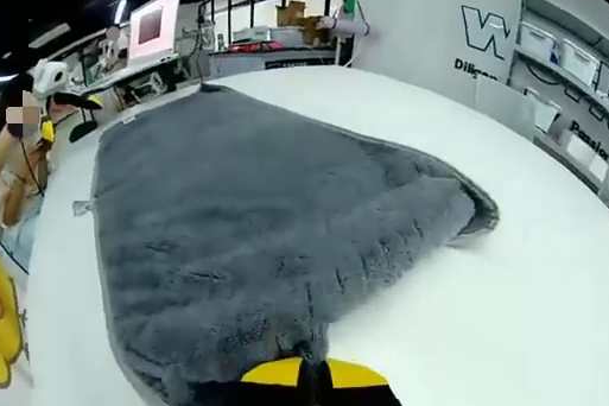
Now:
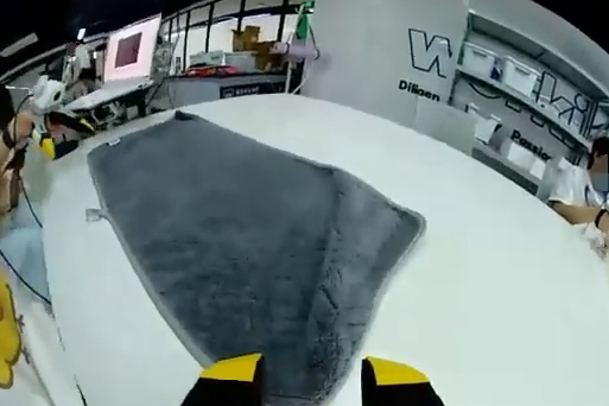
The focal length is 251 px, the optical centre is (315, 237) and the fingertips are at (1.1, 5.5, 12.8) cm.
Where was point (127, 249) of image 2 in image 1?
[99, 249]
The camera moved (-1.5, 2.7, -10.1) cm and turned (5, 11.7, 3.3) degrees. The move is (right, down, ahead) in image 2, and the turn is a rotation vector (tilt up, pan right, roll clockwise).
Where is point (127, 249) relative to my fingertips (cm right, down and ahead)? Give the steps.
Match in image 1: (99, 249)
Lens distortion: too large to triangulate
Depth by eye ≈ 22.2 cm
Right of the camera ≈ -20.9 cm
Down from the camera ≈ 1.3 cm
Offset = (right, down, depth) - fingertips = (-20.9, 1.3, 22.2) - (1.1, 5.5, 12.8) = (-22.0, -4.2, 9.4) cm
Is that point where the fingertips would close? no
